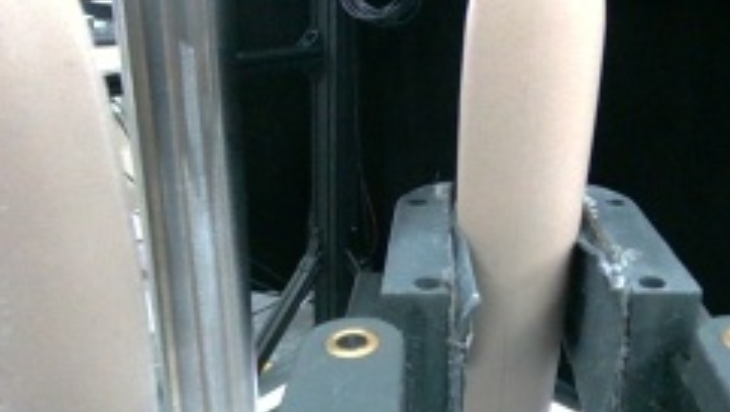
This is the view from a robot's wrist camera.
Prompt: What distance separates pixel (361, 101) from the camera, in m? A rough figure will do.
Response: 1.43 metres

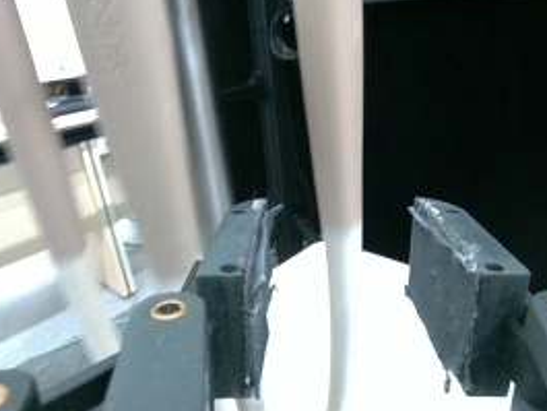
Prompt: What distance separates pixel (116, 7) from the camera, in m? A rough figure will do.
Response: 0.10 metres

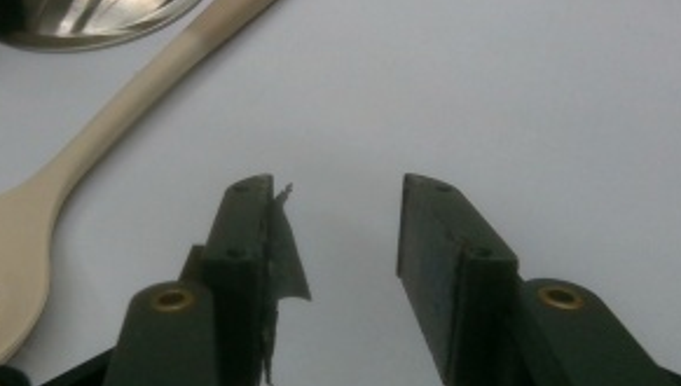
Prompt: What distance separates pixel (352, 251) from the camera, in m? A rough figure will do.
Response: 0.19 metres

